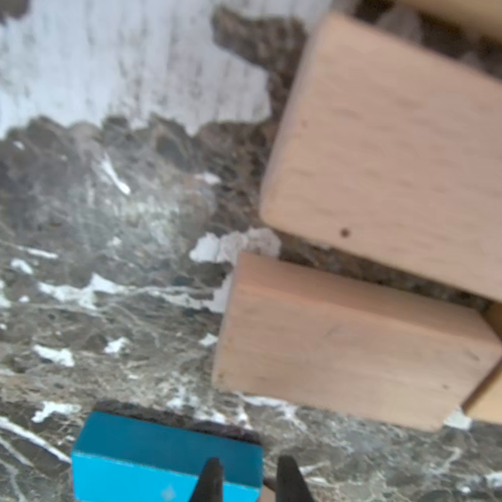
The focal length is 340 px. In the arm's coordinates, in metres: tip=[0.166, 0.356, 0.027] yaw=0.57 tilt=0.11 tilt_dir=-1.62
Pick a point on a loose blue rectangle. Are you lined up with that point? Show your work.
Loose blue rectangle: pixel (166, 468)
Spot straight below the gripper: (254, 416)
Offset right in the image: about -0.026 m
Offset up in the image: about -0.008 m
Image right, in the arm's axes = (cos(yaw), sin(yaw)) = (cos(0.57), sin(0.57)) = (0.842, 0.540)
Image up, in the arm's axes = (-sin(yaw), cos(yaw)) = (-0.540, 0.842)
Move = offset right * image right + offset up * image up = -0.026 * (0.842, 0.540) + (-0.008) * (-0.540, 0.842) = (-0.018, -0.021) m
New position = tip + move = (0.166, 0.356) + (-0.018, -0.021) = (0.148, 0.335) m
Length of the move = sqrt((-0.018)^2 + (-0.021)^2) = 0.028 m
Lined up (within 0.02 m)? 0.028 >= 0.02, so no
